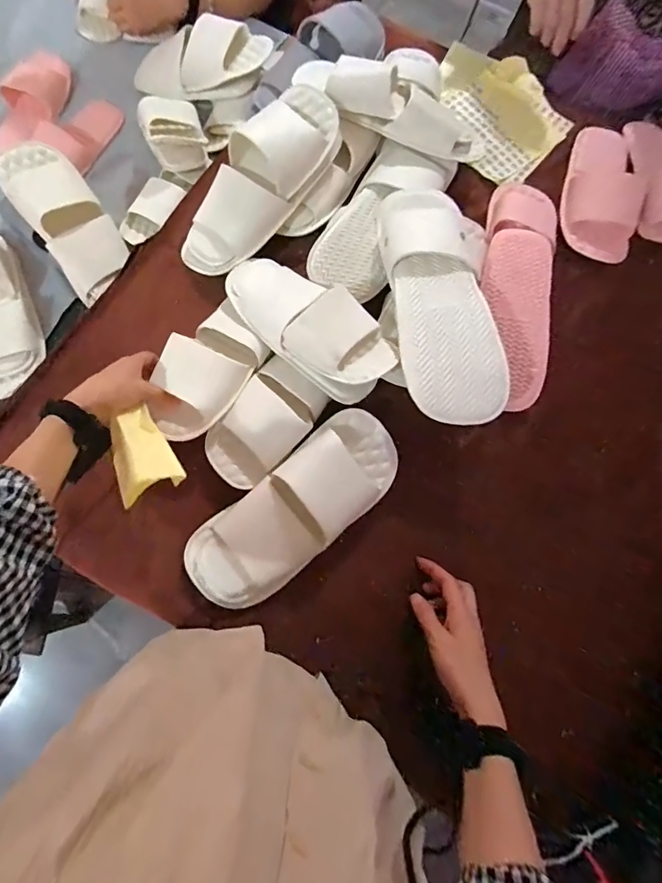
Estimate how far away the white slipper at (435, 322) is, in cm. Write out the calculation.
Edge pixels: (414, 190), (469, 426)
Actual span across the line of sight ≈ 29.9 cm
Span in pixels = √((469 − 414)² + (426 − 190)²) = 242 px
Focal length ≈ 470 px
Depth = focal length × actual span ÷ span in pixels = 470 × 29.9 ÷ 242 = 58.1 cm
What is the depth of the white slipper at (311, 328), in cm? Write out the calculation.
Edge pixels: (245, 260), (375, 383)
Actual span across the line of sight ≈ 22.4 cm
Span in pixels = √((375 − 245)² + (383 − 260)²) = 179 px
Depth = focal length × actual span ÷ span in pixels = 470 × 22.4 ÷ 179 = 58.8 cm
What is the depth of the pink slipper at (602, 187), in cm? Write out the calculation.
Edge pixels: (615, 131), (585, 257)
Actual span across the line of sight ≈ 19.4 cm
Span in pixels = √((615 − 585)² + (257 − 131)²) = 130 px
Depth = focal length × actual span ÷ span in pixels = 470 × 19.4 ÷ 130 = 70.1 cm
